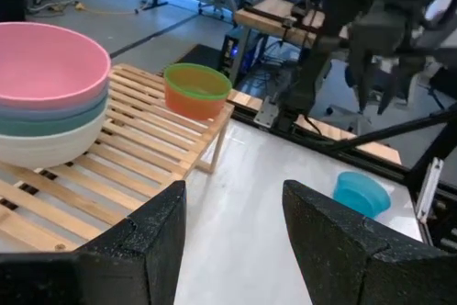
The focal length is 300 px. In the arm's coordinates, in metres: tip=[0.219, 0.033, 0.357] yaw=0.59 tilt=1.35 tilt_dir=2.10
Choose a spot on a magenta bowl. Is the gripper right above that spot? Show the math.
Magenta bowl: pixel (23, 65)
Spot straight below the gripper: below the image
Error right in the image ~ -0.209 m
Error up in the image ~ 0.251 m
Image right, in the arm's axes = (cos(yaw), sin(yaw)) = (cos(0.59), sin(0.59)) = (0.831, 0.556)
Image up, in the arm's axes = (-sin(yaw), cos(yaw)) = (-0.556, 0.831)
Move = error right * image right + error up * image up = -0.209 * (0.831, 0.556) + 0.251 * (-0.556, 0.831) = (-0.313, 0.092) m
Goal = tip + move = (0.219, 0.033) + (-0.313, 0.092) = (-0.094, 0.125) m
Distance to move = sqrt((-0.313)**2 + 0.092**2) = 0.326 m
Lined up (within 0.02 m)? 0.326 >= 0.02, so no
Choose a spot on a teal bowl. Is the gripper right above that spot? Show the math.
Teal bowl: pixel (10, 127)
Spot straight below the gripper: below the image
Error right in the image ~ -0.171 m
Error up in the image ~ 0.149 m
Image right, in the arm's axes = (cos(yaw), sin(yaw)) = (cos(0.59), sin(0.59)) = (0.831, 0.556)
Image up, in the arm's axes = (-sin(yaw), cos(yaw)) = (-0.556, 0.831)
Move = error right * image right + error up * image up = -0.171 * (0.831, 0.556) + 0.149 * (-0.556, 0.831) = (-0.225, 0.029) m
Goal = tip + move = (0.219, 0.033) + (-0.225, 0.029) = (-0.006, 0.062) m
Distance to move = sqrt((-0.225)**2 + 0.029**2) = 0.227 m
Lined up (within 0.02 m)? 0.227 >= 0.02, so no
